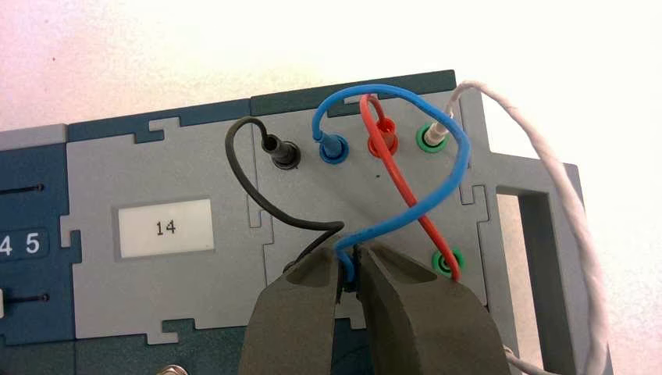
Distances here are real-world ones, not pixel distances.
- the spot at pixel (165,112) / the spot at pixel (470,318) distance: 0.147 m
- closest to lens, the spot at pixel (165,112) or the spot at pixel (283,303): The spot at pixel (283,303)
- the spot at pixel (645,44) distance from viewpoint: 0.175 m
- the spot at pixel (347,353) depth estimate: 0.141 m
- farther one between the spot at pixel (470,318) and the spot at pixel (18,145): The spot at pixel (18,145)
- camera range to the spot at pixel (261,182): 0.148 m
